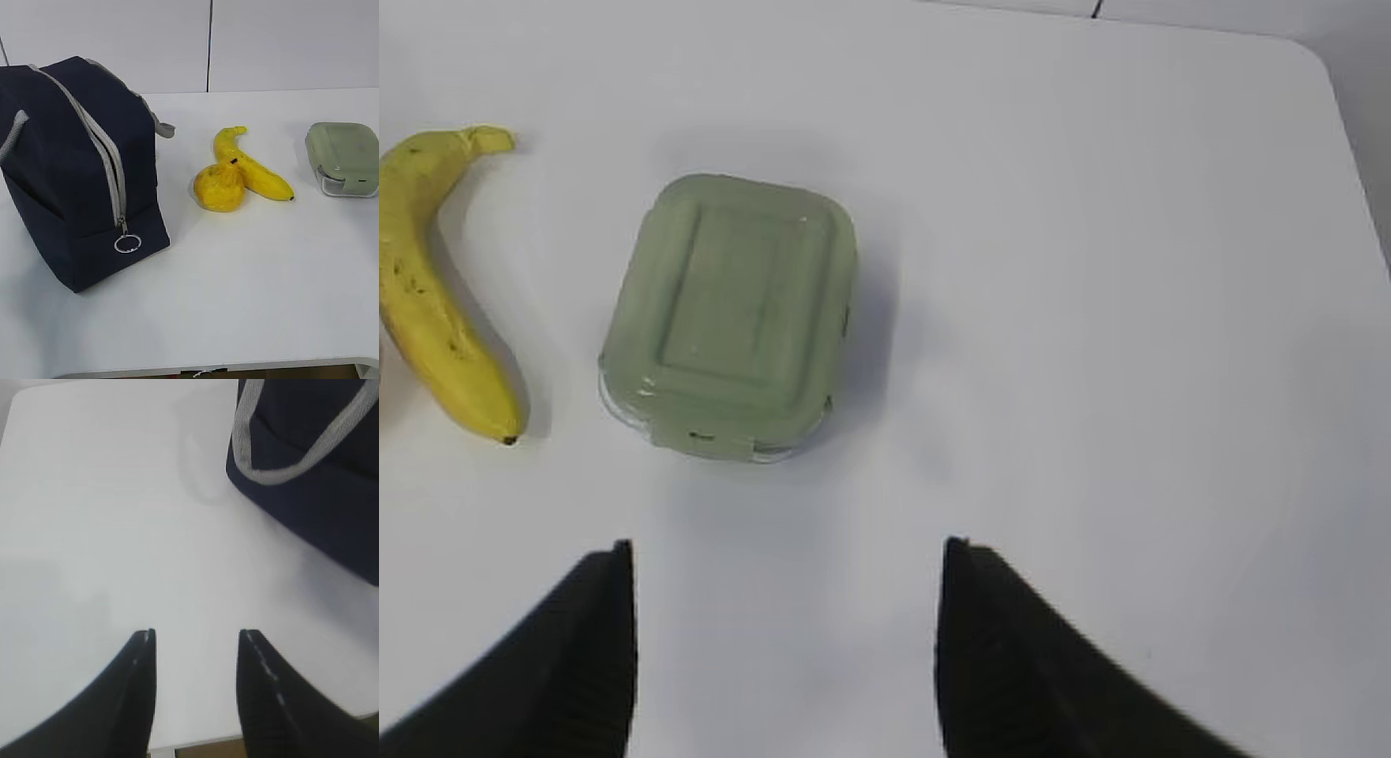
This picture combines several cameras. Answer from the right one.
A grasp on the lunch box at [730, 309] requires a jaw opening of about 103 mm.
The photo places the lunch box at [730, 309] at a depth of 416 mm.
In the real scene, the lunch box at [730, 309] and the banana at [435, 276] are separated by 148 mm, point to point.
